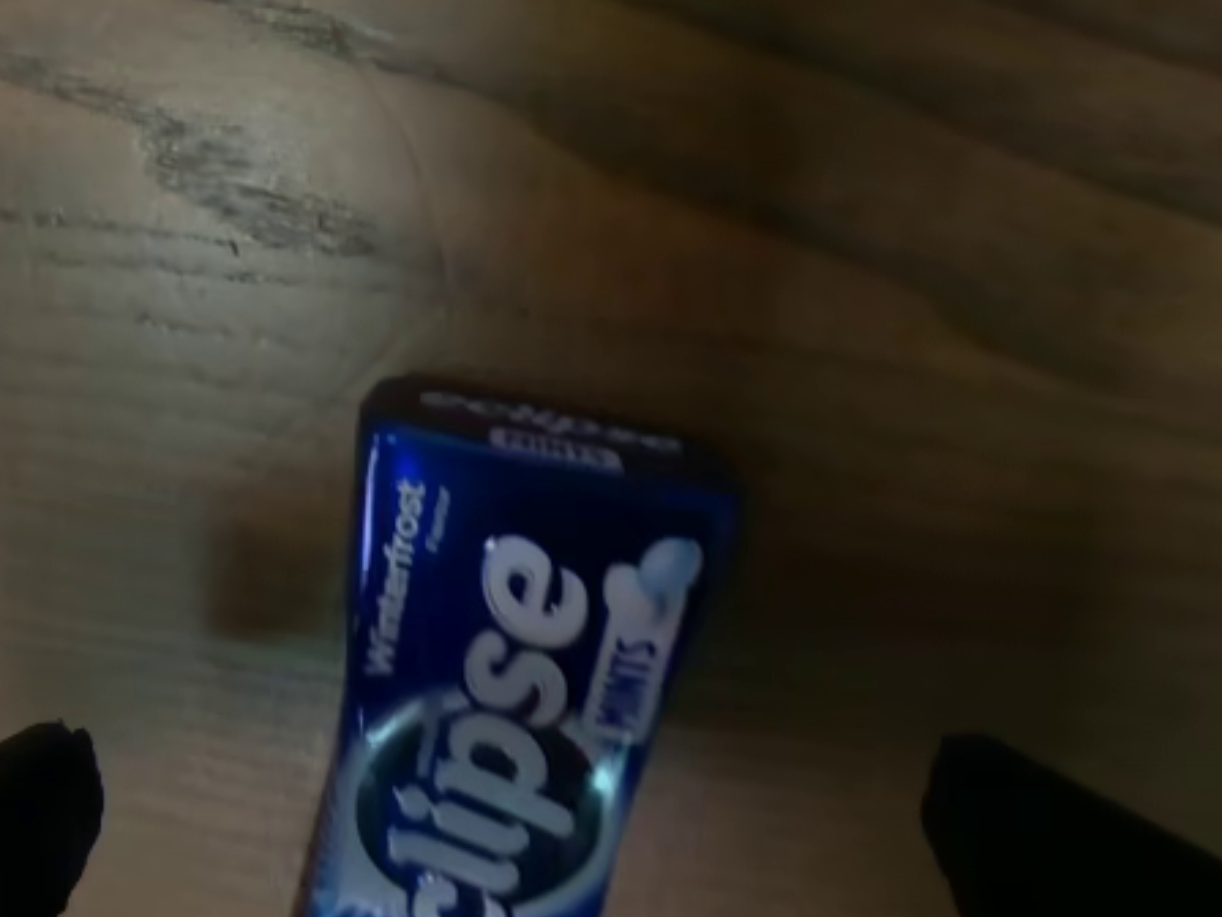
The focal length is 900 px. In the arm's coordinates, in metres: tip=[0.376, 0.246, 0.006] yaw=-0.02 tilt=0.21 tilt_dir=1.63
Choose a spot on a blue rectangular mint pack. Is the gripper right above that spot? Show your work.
Blue rectangular mint pack: pixel (514, 697)
Where the gripper would land: (524, 733)
Error right in the image ≈ -0.001 m
Error up in the image ≈ 0.007 m
Image right, in the arm's axes = (cos(yaw), sin(yaw)) = (cos(-0.02), sin(-0.02)) = (1.000, -0.020)
Image up, in the arm's axes = (-sin(yaw), cos(yaw)) = (0.020, 1.000)
Move = error right * image right + error up * image up = -0.001 * (1.000, -0.020) + 0.007 * (0.020, 1.000) = (-0.001, 0.007) m
Goal = tip + move = (0.376, 0.246) + (-0.001, 0.007) = (0.375, 0.253) m
Length of the move = sqrt((-0.001)^2 + 0.007^2) = 0.007 m
Lined up (within 0.02 m)? 0.007 < 0.02, so yes
